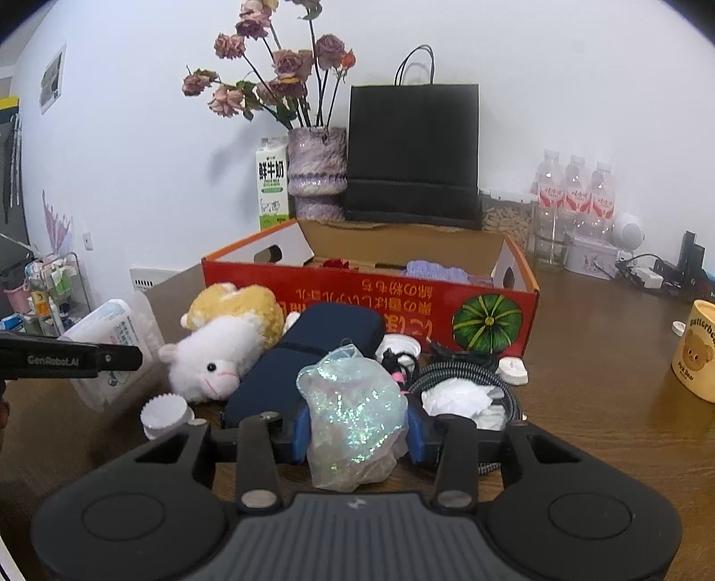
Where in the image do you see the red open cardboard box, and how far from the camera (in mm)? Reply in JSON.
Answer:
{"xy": [339, 286], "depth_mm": 283}

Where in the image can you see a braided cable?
[464,368]

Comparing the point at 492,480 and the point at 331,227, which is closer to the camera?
the point at 492,480

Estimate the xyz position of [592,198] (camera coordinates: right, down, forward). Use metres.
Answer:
(0.478, -0.255, 0.521)

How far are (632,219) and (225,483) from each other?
0.788 meters

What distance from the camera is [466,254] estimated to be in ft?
1.491

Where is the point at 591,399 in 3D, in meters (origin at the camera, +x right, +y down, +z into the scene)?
(0.194, 0.064, 0.222)

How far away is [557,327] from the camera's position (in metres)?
0.333

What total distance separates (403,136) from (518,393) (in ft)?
1.669

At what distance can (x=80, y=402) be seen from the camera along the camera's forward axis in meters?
0.215

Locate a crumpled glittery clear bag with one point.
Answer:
[353,397]

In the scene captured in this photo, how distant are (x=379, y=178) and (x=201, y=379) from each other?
520 mm

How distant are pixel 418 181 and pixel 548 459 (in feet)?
1.929

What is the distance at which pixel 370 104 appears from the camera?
536 mm

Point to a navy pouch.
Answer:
(313,353)

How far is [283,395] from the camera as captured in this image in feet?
0.648

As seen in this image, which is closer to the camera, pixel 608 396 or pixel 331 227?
pixel 608 396

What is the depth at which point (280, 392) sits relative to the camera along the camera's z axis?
20.1 cm

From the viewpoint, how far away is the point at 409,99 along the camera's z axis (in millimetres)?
510

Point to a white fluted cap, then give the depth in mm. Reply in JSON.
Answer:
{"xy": [163, 413], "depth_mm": 196}

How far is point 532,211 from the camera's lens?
0.528m

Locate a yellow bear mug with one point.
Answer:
(697, 353)

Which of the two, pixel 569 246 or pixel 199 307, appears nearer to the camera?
pixel 199 307
